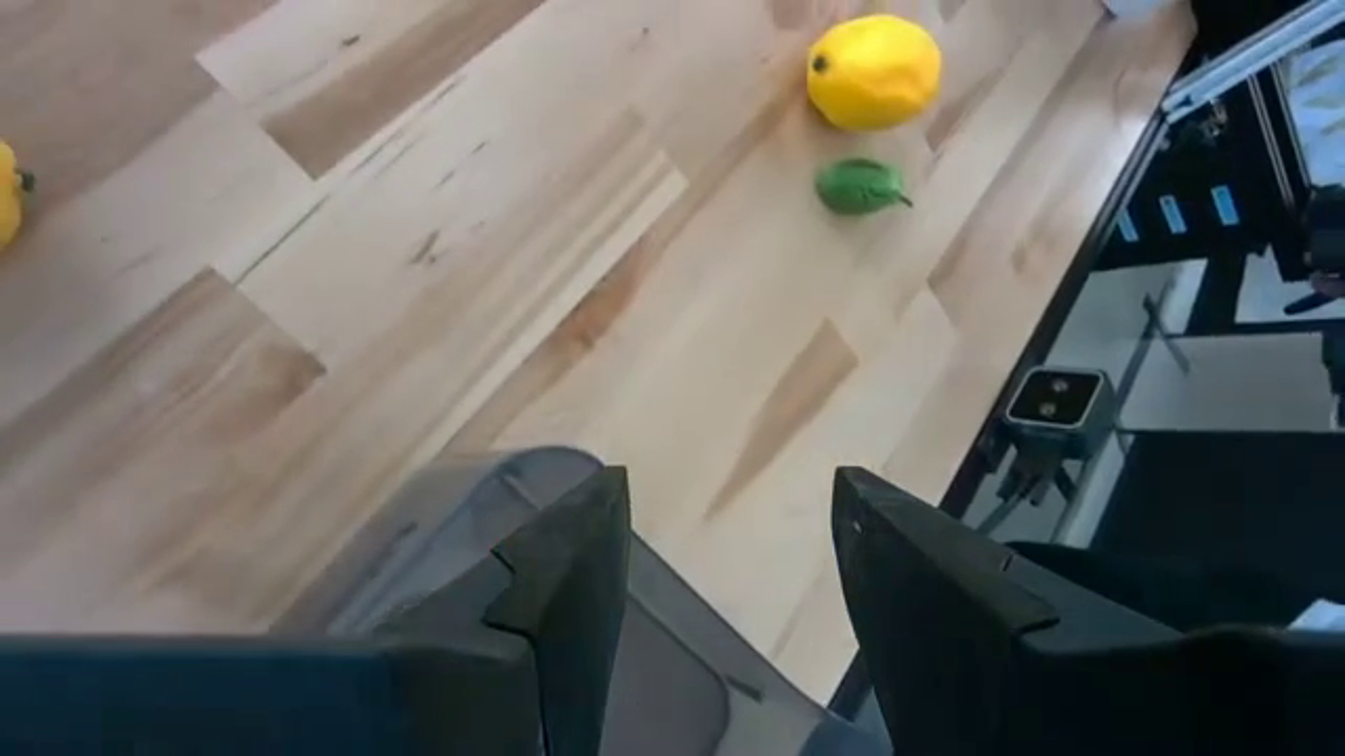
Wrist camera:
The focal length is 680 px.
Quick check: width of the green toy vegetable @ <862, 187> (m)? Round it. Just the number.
0.03
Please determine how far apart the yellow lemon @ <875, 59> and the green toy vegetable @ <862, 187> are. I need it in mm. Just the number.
55
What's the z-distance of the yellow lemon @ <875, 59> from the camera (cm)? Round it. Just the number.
29
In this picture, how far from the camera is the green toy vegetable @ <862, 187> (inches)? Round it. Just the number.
13
